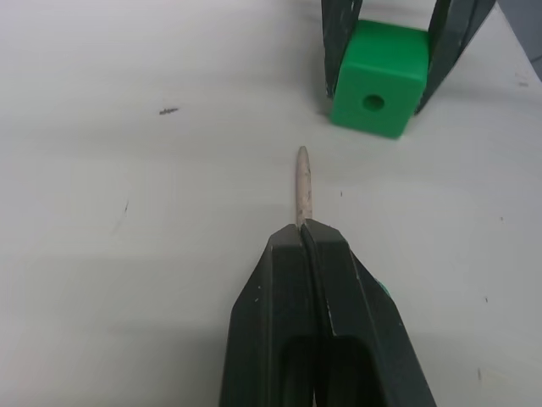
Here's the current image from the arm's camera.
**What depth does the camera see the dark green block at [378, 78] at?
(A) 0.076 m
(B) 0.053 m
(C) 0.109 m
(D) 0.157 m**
(C) 0.109 m

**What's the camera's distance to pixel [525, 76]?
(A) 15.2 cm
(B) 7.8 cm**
(A) 15.2 cm

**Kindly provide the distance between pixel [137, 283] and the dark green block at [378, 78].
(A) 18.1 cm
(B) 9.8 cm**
(B) 9.8 cm

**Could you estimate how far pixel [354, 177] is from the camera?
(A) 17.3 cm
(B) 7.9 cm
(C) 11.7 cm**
(C) 11.7 cm

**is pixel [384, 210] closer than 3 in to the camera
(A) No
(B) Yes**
(A) No

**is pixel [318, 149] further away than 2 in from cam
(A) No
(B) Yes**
(B) Yes

